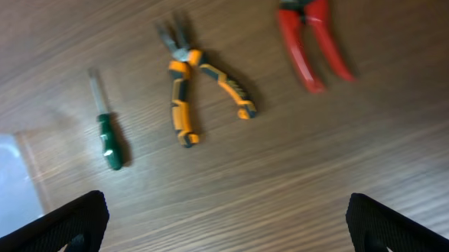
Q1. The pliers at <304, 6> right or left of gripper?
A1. right

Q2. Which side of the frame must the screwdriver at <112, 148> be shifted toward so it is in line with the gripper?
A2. right

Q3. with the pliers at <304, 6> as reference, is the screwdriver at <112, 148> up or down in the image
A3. down

